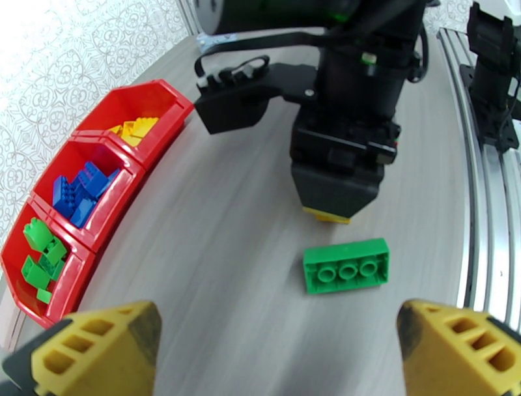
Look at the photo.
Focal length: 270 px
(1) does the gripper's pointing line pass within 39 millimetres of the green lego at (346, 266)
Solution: No.
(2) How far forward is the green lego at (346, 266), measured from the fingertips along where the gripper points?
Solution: 8.3 centimetres.
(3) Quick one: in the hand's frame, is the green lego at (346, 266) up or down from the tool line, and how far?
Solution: 5.0 centimetres down.
